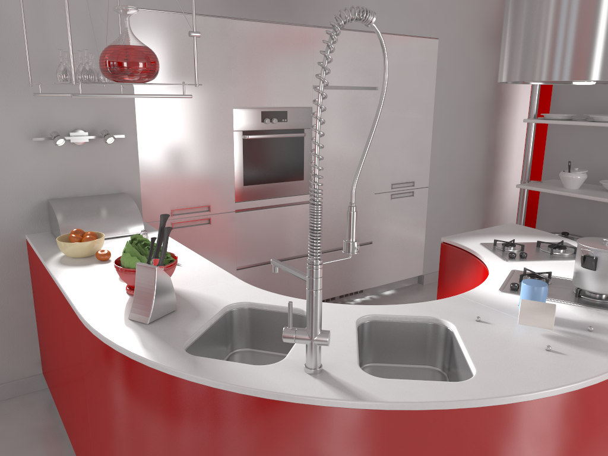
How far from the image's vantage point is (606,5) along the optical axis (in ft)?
5.64

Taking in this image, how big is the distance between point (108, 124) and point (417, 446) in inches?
91.1

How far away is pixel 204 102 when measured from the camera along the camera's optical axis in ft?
10.2

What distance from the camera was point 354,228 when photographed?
1.37m

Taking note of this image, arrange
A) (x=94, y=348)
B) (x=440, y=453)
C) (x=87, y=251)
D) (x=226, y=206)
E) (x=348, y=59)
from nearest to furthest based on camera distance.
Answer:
(x=440, y=453) < (x=94, y=348) < (x=87, y=251) < (x=226, y=206) < (x=348, y=59)

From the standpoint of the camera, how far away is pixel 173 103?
3.01 meters

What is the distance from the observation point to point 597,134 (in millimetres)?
4183

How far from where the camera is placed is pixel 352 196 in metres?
1.36

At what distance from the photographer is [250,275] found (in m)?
3.56

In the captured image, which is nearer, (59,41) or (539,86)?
(59,41)

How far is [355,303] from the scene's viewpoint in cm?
416

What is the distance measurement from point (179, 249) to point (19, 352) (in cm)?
114

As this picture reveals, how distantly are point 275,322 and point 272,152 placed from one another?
1813 mm

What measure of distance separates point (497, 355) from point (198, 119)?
7.36ft

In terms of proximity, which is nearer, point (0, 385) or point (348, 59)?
point (0, 385)

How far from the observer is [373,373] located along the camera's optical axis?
1753mm

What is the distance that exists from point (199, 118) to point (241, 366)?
203 cm

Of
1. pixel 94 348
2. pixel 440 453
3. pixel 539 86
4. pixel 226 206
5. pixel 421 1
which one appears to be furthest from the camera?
pixel 539 86

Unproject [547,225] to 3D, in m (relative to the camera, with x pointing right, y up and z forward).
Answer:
(2.14, 0.02, 4.63)

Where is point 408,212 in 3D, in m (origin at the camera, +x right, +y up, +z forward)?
(0.85, 0.12, 4.31)

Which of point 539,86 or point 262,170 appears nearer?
point 262,170

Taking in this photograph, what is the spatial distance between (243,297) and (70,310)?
0.61m

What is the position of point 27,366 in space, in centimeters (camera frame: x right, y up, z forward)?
(-150, -75, 286)
